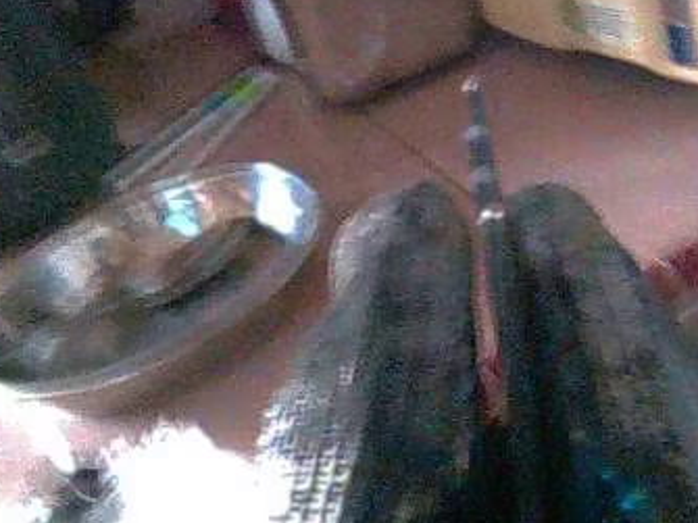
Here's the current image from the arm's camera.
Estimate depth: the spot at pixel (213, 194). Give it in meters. 0.418 metres
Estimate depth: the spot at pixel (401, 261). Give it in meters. 0.075 metres
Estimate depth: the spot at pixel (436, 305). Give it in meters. 0.070 metres
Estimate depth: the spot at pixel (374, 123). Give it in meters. 0.497 metres
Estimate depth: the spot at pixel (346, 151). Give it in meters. 0.480 metres
